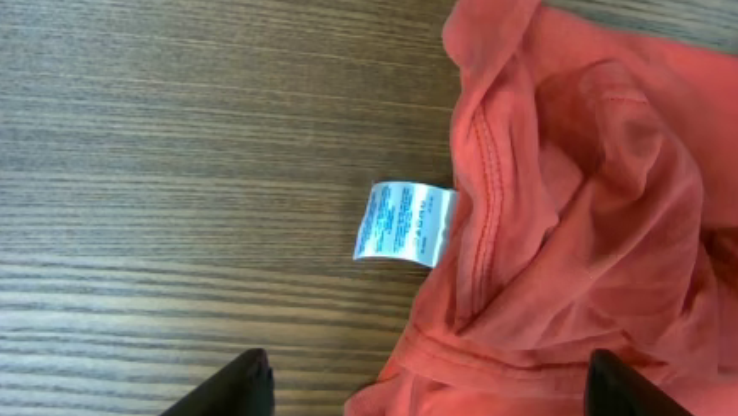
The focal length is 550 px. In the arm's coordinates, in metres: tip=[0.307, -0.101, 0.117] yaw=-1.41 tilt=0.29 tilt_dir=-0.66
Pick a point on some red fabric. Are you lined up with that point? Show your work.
Red fabric: at (713, 224)
Where the gripper would land: (360, 184)
Offset right in the picture ~ 0.152 m
Offset up in the picture ~ -0.022 m
Picture right, in the arm's axes = (cos(yaw), sin(yaw)) = (cos(-1.41), sin(-1.41)) = (0.160, -0.987)
Picture up, in the arm's axes = (-sin(yaw), cos(yaw)) = (0.987, 0.160)
Move = offset right * picture right + offset up * picture up = 0.152 * (0.160, -0.987) + (-0.022) * (0.987, 0.160) = (0.003, -0.154) m
Target = tip + move = (0.307, -0.101) + (0.003, -0.154) = (0.310, -0.255) m
Length of the move = sqrt(0.003**2 + (-0.154)**2) = 0.154 m
Lined up (within 0.02 m)? 0.154 >= 0.02, so no
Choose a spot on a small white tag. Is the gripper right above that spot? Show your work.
Small white tag: at (411, 208)
Where the gripper would land: (360, 184)
Offset right in the picture ~ 0.019 m
Offset up in the picture ~ -0.009 m
Picture right, in the arm's axes = (cos(yaw), sin(yaw)) = (cos(-1.41), sin(-1.41)) = (0.160, -0.987)
Picture up, in the arm's axes = (-sin(yaw), cos(yaw)) = (0.987, 0.160)
Move = offset right * picture right + offset up * picture up = 0.019 * (0.160, -0.987) + (-0.009) * (0.987, 0.160) = (-0.006, -0.020) m
Target = tip + move = (0.307, -0.101) + (-0.006, -0.020) = (0.301, -0.121) m
Length of the move = sqrt((-0.006)**2 + (-0.020)**2) = 0.021 m
Lined up (within 0.02 m)? 0.021 >= 0.02, so no
